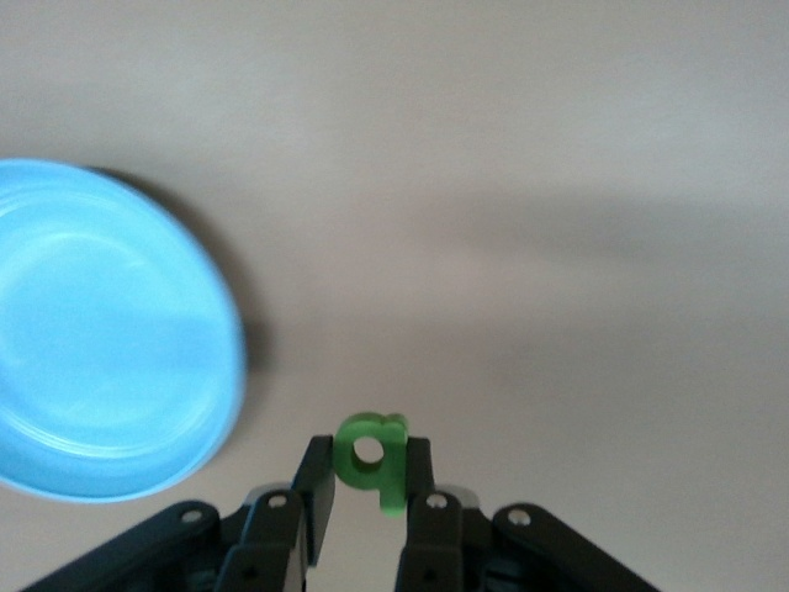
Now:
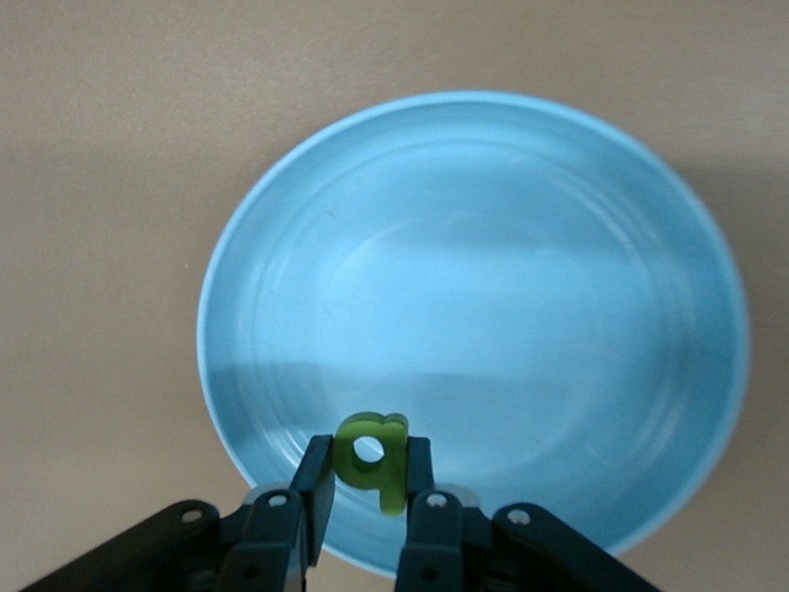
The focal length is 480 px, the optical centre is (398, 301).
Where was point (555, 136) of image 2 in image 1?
[109, 188]
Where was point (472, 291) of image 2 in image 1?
[92, 288]
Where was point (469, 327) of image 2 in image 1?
[94, 313]
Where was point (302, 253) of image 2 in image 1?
out of view
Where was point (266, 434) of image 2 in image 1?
out of view
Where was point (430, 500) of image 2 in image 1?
on the gripper
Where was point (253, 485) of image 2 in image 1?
out of view
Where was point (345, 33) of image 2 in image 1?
out of view
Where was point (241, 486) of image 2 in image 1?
out of view
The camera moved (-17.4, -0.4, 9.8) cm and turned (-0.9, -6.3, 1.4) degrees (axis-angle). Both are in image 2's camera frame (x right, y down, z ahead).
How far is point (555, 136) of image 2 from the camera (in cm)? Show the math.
Match in image 1: (109, 188)
Lens distortion: small
Without the rotation = (109, 188) rotated by (0.9, 6.3, -1.4) degrees = (173, 193)
Disparity in x = 173 - 555 = -382 px
Pixels from centre = 173 - 398 = -225 px
Depth = (focal length × move right - pixels from centre × move ahead) / disparity = (480 × (-17.4) - (-225) × 9.8) / (-382) = (-8352 - (-2205)) / (-382) = -6147 / (-382) = 16.1 cm
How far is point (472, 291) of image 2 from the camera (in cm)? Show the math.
Match in image 1: (92, 288)
Lens distortion: small
Without the rotation = (92, 288) rotated by (0.9, 6.3, -1.4) degrees = (161, 288)
Disparity in x = 161 - 472 = -311 px
Pixels from centre = 161 - 398 = -237 px
Depth = (focal length × move right - pixels from centre × move ahead) / disparity = (480 × (-17.4) - (-237) × 9.8) / (-311) = (-8352 - (-2322.6)) / (-311) = -6029.4 / (-311) = 19.4 cm
